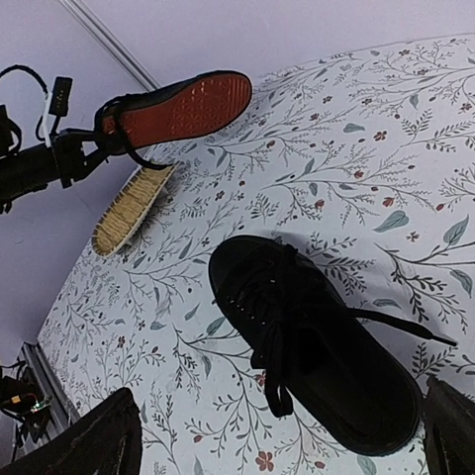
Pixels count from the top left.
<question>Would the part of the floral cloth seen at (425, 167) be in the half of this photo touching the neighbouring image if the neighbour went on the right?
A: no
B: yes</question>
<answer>B</answer>
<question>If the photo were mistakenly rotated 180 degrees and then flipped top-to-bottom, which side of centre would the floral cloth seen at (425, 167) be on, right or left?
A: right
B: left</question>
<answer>B</answer>
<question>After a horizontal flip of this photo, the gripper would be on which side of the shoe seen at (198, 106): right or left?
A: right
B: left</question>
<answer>B</answer>
